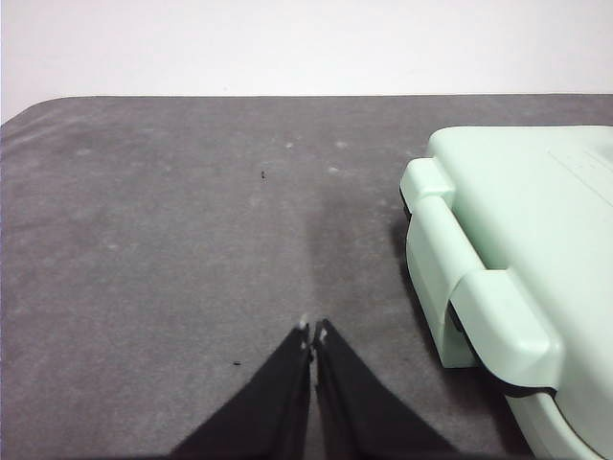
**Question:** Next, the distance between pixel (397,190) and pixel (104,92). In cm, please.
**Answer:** 49.1 centimeters

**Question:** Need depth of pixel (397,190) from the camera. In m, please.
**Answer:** 0.429 meters

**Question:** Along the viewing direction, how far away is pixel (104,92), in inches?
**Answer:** 26.0 inches

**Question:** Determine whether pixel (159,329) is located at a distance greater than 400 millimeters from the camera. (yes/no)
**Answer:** no

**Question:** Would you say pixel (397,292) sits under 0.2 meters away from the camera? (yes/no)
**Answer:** no

